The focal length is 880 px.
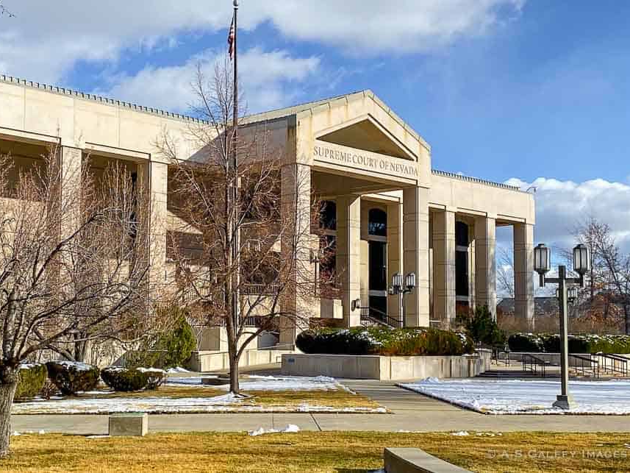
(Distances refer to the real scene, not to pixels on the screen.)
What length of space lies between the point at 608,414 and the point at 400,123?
92.5 feet

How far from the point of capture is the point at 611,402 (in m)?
21.8

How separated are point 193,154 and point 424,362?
15385 mm

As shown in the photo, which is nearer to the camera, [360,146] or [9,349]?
[9,349]

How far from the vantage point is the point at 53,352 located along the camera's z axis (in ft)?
87.8

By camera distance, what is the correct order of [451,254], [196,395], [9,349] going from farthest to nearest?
1. [451,254]
2. [196,395]
3. [9,349]

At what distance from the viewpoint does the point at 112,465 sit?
11431 mm

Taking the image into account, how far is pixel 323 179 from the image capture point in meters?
48.8

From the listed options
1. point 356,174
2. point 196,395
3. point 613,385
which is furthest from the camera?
point 356,174

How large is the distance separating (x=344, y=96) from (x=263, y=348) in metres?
12.7

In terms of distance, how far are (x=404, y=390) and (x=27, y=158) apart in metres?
22.5

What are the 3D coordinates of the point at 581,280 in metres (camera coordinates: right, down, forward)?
(6.24, 1.03, 20.63)

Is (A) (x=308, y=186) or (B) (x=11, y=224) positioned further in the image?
(A) (x=308, y=186)

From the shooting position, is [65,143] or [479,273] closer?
[65,143]

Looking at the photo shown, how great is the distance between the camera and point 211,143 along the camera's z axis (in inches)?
1014

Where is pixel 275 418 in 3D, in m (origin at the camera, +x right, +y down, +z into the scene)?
(-0.81, 3.69, 17.82)

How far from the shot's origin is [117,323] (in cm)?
2261

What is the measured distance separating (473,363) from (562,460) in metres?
21.2

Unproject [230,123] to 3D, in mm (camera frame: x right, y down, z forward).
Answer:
(-2384, -3193, 24737)

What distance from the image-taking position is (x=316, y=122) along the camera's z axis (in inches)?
1607

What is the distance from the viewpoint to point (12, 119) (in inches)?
1348

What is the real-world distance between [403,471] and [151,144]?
30209 mm

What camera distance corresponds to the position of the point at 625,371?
36.8 meters
